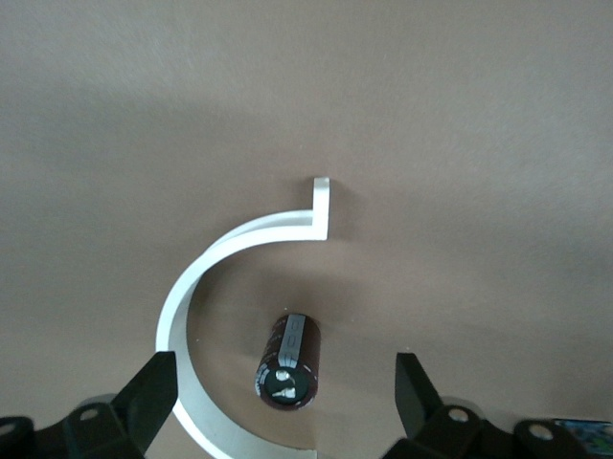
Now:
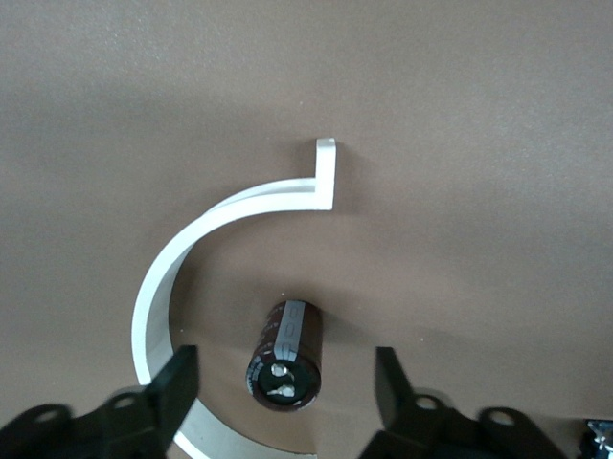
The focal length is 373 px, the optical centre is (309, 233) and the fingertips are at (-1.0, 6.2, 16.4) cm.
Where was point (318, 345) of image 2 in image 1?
[316, 354]
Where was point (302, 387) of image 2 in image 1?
[302, 390]
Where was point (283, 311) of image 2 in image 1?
[286, 324]
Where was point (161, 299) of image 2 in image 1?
[180, 314]
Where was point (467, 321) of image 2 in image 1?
[447, 332]
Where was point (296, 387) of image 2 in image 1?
[297, 389]
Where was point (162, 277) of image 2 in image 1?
[182, 297]
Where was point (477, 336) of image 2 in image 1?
[456, 345]
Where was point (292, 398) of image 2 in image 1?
[293, 399]
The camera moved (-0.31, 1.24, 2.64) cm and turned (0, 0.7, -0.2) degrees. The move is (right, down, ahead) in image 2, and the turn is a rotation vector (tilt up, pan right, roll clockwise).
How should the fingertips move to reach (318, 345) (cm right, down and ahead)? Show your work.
Match in image 1: (316, 354)
Lens distortion: small
With the camera's turn undone = (316, 354) rotated by (0, -0.7, 0.2) degrees = (311, 354)
Shift in y = 354 − 345 = 9 px, too small to triangulate
Depth by eye ≈ 16.0 cm
Right of the camera = (x − centre x) × depth ÷ focal length = (318 − 309) × 16.0 ÷ 373 = 0.4 cm
Down from the camera = (y − centre y) × depth ÷ focal length = (345 − 233) × 16.0 ÷ 373 = 4.8 cm
From the fingertips = (right, down, depth) − fingertips = (0.4, 4.8, 16.0) − (-1.0, 6.2, 16.4) = (1.4, -1.4, -0.4) cm
Between the fingers? maybe
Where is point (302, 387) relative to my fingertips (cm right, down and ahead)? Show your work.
Match in image 1: (302, 390)
Lens distortion: small
With the camera's turn undone = (302, 390) rotated by (0, -0.7, 0.2) degrees = (297, 390)
Shift in x = 297 − 302 = -5 px, too small to triangulate
Depth by eye ≈ 14.5 cm
Right of the camera = (x − centre x) × depth ÷ focal length = (302 − 309) × 14.5 ÷ 373 = -0.3 cm
Down from the camera = (y − centre y) × depth ÷ focal length = (387 − 233) × 14.5 ÷ 373 = 6.0 cm
From the fingertips = (right, down, depth) − fingertips = (-0.3, 6.0, 14.5) − (-1.0, 6.2, 16.4) = (0.7, -0.2, -1.9) cm
Between the fingers? yes
